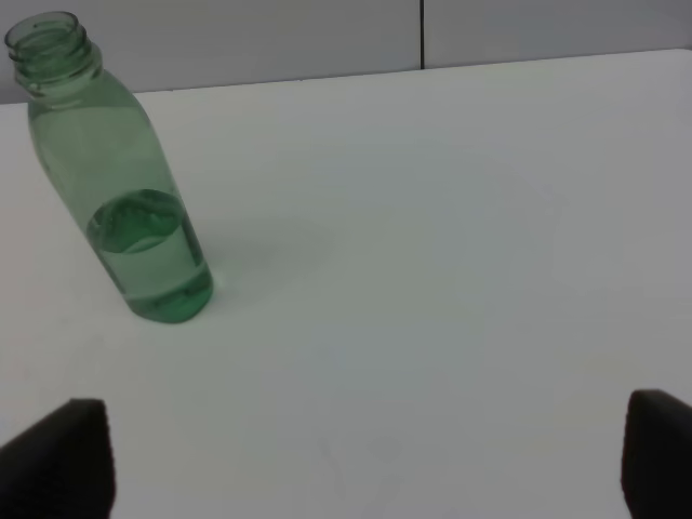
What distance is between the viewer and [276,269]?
49.8 centimetres

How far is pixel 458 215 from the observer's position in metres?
0.523

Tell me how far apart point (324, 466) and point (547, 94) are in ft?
1.376

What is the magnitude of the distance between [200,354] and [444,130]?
12.01 inches

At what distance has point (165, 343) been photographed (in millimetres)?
458

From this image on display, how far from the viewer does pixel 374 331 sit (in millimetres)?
450

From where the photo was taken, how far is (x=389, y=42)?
651 mm

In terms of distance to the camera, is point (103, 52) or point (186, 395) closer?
point (186, 395)

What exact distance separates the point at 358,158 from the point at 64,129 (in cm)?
28.5

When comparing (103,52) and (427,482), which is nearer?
(427,482)

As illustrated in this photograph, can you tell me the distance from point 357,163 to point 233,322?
0.637ft

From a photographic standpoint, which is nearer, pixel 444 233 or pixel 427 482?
pixel 427 482

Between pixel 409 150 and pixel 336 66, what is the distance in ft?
0.485

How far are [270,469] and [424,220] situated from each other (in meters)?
0.233

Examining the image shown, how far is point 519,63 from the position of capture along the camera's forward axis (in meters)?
0.659

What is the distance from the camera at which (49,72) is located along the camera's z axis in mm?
331

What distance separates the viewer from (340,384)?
42.3cm

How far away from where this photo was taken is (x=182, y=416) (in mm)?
417

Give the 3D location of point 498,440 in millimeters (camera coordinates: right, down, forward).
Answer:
(92, 105, 388)

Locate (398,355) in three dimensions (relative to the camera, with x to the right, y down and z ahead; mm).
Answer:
(37, 61, 435)

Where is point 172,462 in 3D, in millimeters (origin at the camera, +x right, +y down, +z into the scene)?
(-103, 120, 396)
